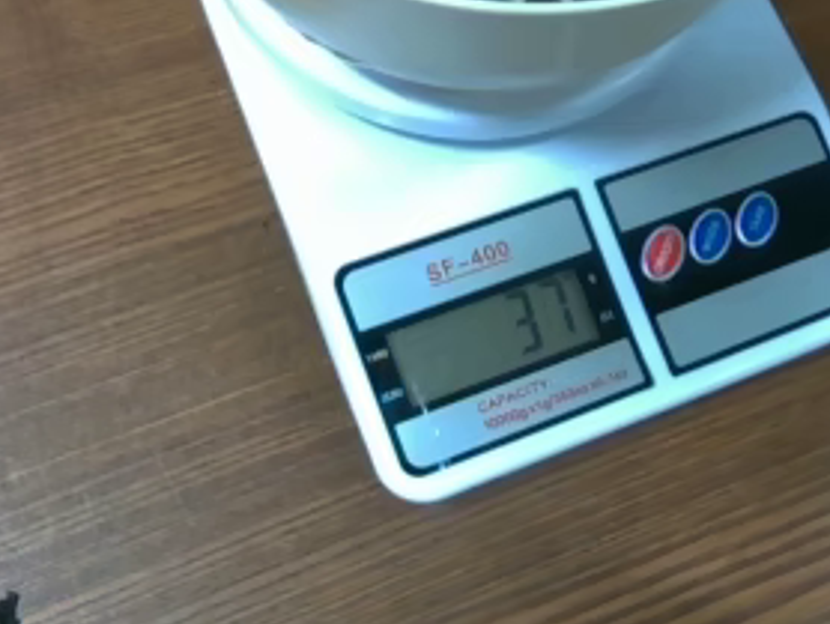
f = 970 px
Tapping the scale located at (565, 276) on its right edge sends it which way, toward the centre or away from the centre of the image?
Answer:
toward the centre
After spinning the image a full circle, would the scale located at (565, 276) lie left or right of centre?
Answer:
right
